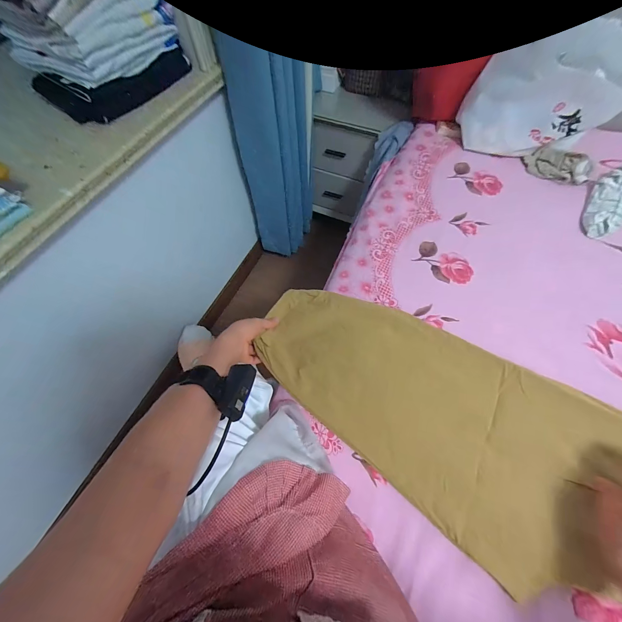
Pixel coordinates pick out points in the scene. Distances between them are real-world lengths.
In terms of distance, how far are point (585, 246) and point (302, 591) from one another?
0.827m

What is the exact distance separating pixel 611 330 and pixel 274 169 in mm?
907

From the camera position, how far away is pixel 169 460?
290 mm

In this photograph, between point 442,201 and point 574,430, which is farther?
point 442,201

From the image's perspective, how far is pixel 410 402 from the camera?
504 mm

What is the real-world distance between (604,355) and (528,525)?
1.148 feet

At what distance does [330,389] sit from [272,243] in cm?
81.4

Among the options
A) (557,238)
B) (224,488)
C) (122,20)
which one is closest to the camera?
(224,488)

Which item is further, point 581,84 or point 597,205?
point 597,205

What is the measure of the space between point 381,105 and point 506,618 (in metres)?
1.261

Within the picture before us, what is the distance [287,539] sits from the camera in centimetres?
34.6

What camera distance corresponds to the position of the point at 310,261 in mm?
1339

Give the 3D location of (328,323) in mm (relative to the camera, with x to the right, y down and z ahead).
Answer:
(35, 26, 585)

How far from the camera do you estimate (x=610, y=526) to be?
0.372m

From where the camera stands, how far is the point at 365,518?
446 millimetres

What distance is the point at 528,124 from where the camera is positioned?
68.8cm

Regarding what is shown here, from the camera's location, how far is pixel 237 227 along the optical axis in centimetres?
111.2

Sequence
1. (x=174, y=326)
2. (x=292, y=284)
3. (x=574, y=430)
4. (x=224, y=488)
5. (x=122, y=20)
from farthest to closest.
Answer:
(x=292, y=284)
(x=174, y=326)
(x=122, y=20)
(x=574, y=430)
(x=224, y=488)

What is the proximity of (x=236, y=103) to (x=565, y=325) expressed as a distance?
921 mm

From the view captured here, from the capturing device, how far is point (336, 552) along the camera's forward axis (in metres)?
0.364

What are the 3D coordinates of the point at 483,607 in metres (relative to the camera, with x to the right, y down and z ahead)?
(0.232, 0.400, 0.389)

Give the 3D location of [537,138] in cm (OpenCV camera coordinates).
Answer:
(55.1, -41.9, 70.2)
